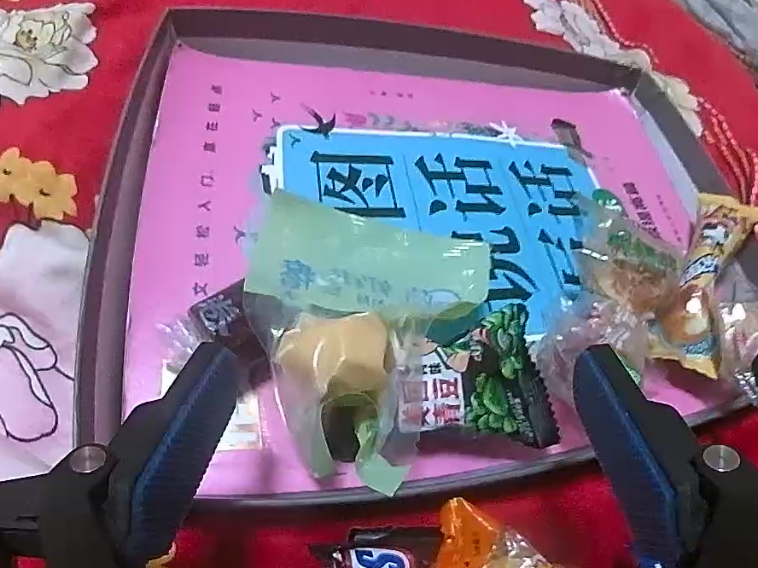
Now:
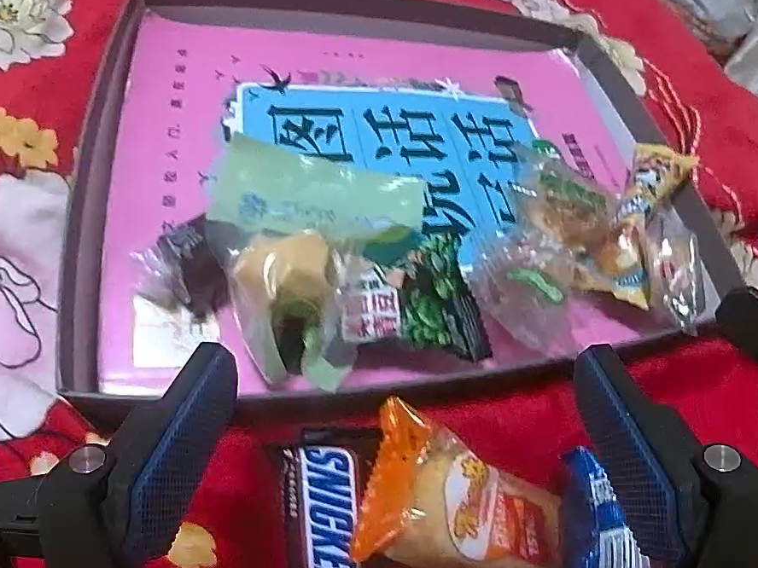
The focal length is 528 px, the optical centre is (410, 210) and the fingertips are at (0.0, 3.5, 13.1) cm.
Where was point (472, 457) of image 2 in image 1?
[541, 560]
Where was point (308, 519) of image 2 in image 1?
out of view
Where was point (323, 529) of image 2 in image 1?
out of view
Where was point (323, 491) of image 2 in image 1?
out of view
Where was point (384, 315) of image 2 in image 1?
[446, 403]
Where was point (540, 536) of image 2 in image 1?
out of view
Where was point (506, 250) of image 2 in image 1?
[578, 325]
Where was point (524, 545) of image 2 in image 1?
out of view
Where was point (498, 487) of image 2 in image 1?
out of view
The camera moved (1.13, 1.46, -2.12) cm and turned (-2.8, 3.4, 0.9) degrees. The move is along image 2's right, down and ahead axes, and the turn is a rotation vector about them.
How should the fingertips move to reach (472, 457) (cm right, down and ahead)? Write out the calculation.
In image 1: (541, 560)
Lens distortion: too large to triangulate
Depth ≈ 14.3 cm
Right of the camera ≈ 1.8 cm
Down from the camera ≈ 7.3 cm
Offset = (right, down, depth) - fingertips = (1.8, 7.3, 14.3) - (0.0, 3.5, 13.1) = (1.8, 3.8, 1.2) cm
Between the fingers? no
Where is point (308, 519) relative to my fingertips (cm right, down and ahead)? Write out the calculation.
In image 1: out of view, so can't triangulate
Depth ≈ 13.4 cm
Right of the camera ≈ -3.0 cm
Down from the camera ≈ 9.1 cm
Offset = (right, down, depth) - fingertips = (-3.0, 9.1, 13.4) - (0.0, 3.5, 13.1) = (-3.0, 5.6, 0.3) cm
Between the fingers? no
